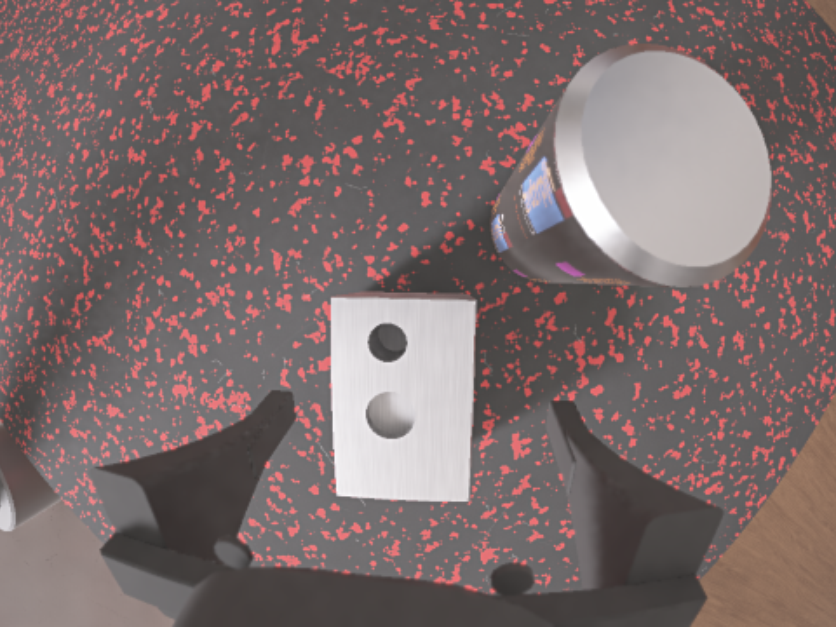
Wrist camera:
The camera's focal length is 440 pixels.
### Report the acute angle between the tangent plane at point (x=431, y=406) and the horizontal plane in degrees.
0 degrees

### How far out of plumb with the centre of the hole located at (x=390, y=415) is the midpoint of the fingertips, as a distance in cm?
1.8 cm

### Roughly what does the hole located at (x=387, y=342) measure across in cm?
1.4 cm

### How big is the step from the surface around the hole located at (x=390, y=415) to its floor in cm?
0.6 cm

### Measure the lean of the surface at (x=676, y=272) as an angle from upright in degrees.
47 degrees

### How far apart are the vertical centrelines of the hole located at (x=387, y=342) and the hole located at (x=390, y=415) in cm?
2.6 cm

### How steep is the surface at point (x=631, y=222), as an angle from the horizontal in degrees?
0 degrees

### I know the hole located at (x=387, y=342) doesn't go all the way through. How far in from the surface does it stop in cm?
2.5 cm

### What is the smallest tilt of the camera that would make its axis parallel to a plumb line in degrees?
6 degrees

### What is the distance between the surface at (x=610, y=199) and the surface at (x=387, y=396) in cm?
11.1 cm

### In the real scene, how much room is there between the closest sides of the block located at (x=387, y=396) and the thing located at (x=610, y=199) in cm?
2.2 cm

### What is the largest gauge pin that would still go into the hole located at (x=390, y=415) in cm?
1.8 cm

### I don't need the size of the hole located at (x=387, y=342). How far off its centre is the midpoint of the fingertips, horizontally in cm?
1.8 cm

